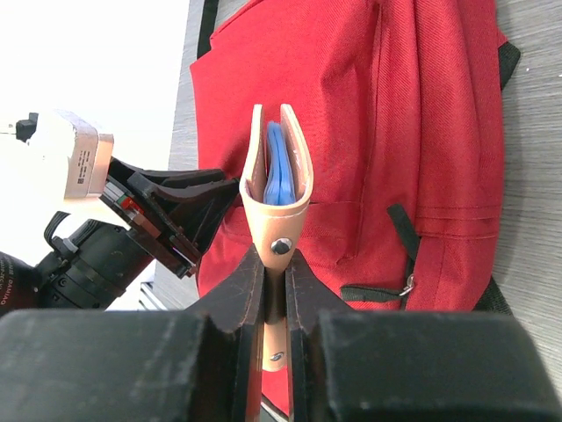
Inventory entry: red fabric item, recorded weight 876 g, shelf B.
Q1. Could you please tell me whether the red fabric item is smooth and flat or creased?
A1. Creased, with folds

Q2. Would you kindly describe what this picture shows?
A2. A gripper with tan fingers is held over a red fabric item with black straps on a grey wood-grain surface, with a black device and a white area to the left.

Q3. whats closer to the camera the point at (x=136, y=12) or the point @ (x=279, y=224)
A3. The point @ (x=279, y=224)

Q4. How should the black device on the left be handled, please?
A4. Gently, without dropping or knocking it

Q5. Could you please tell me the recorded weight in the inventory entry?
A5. 876 g

